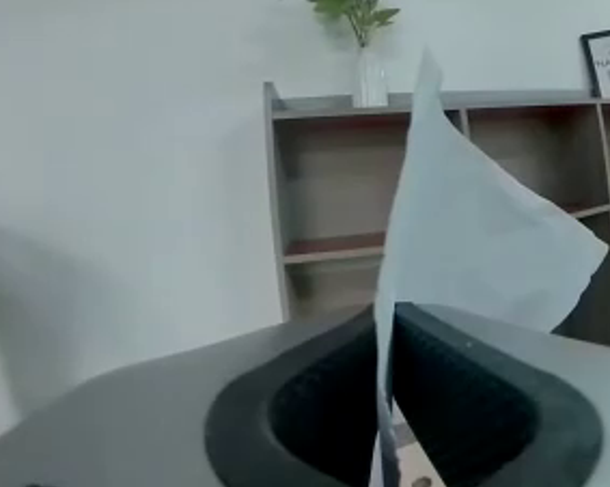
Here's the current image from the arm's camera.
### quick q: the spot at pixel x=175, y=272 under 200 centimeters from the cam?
Yes

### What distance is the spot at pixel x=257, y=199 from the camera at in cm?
The spot at pixel x=257, y=199 sits about 64.4 centimeters away.

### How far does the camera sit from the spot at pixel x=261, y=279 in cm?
Roughly 67.1 centimeters from the viewpoint.

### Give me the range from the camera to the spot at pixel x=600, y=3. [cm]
Looks like 50.1 centimeters.

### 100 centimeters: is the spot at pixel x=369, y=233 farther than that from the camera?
No

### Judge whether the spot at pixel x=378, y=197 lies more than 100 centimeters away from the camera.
No

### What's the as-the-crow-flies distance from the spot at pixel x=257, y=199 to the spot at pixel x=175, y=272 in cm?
About 22.5 centimeters.

